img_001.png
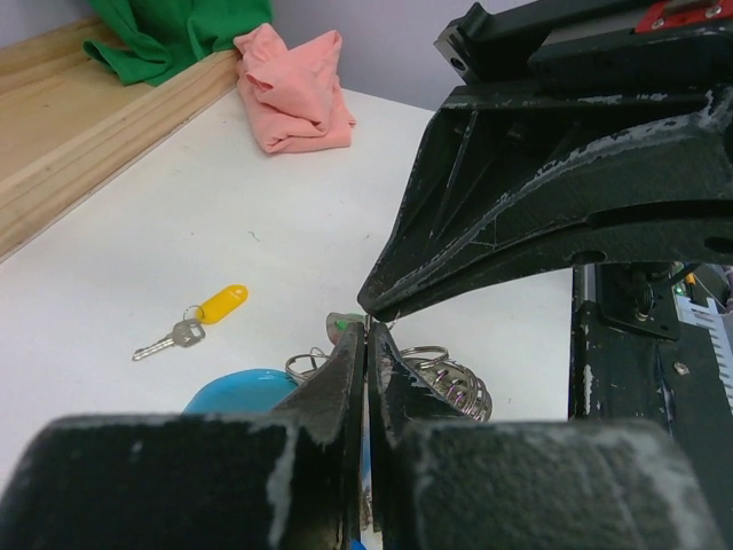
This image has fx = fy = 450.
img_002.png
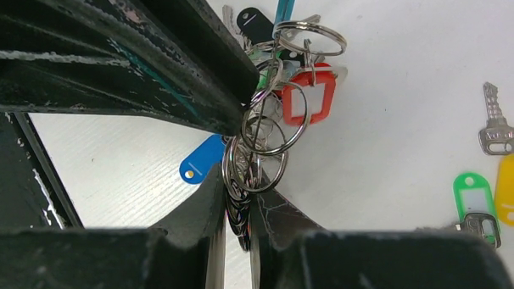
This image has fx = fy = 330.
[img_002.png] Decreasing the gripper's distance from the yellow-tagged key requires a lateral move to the right.
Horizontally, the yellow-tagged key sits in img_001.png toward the left.
